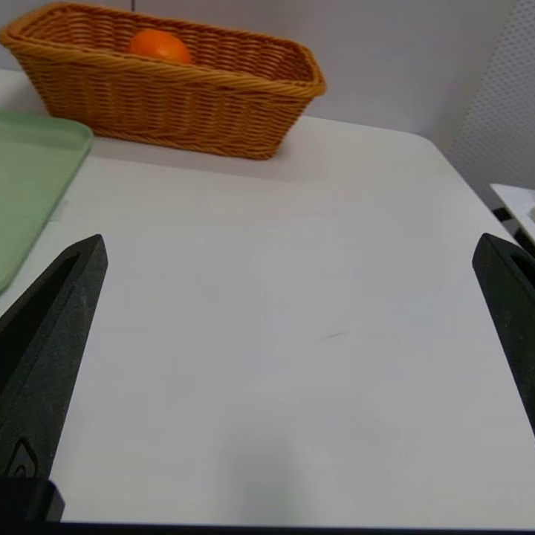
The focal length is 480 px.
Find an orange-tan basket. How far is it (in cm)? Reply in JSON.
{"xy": [221, 105], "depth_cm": 43.7}
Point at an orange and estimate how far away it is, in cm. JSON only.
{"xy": [155, 43], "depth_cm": 47.9}
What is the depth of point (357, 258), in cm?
37.5
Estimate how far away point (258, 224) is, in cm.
39.0
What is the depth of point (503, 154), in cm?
129.1
